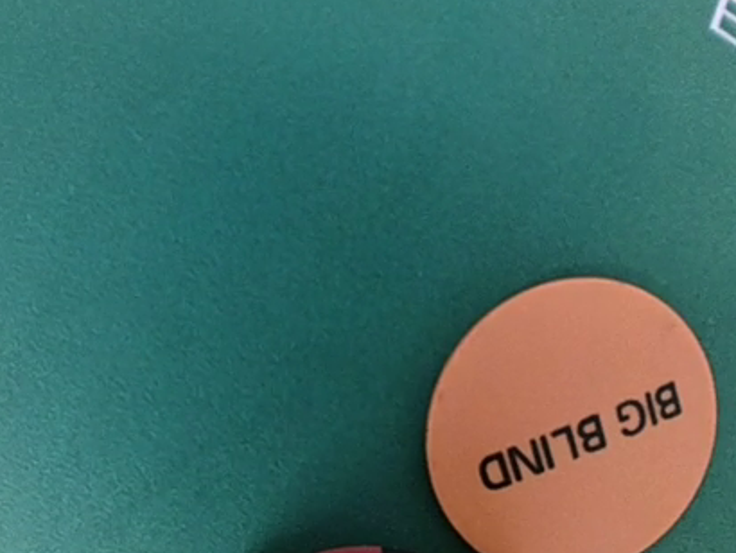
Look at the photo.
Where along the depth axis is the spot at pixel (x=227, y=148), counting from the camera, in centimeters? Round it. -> ~9 centimeters
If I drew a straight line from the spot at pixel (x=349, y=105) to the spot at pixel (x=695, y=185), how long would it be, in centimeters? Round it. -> ~6 centimeters
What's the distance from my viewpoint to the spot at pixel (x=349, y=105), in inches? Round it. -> ~4 inches
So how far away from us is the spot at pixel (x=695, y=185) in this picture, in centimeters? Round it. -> ~10 centimeters
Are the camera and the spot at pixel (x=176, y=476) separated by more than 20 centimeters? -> nope
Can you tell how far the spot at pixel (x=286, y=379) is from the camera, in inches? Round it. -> ~4 inches
